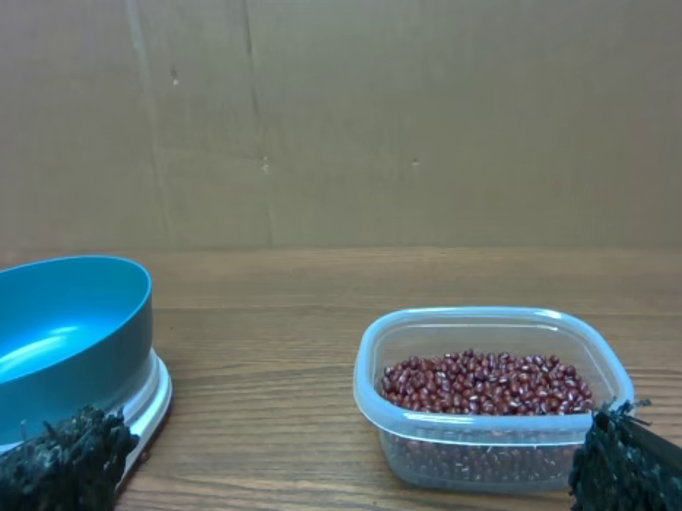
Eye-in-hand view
**How far does the arm still need to advance before the fingertips are even with the bright blue bowl at <22, 348> in centimetres?**
23.6 centimetres in the pointing direction.

**If you want to line up with the bright blue bowl at <22, 348>, is it a left or a right move?**
Confirmed: left.

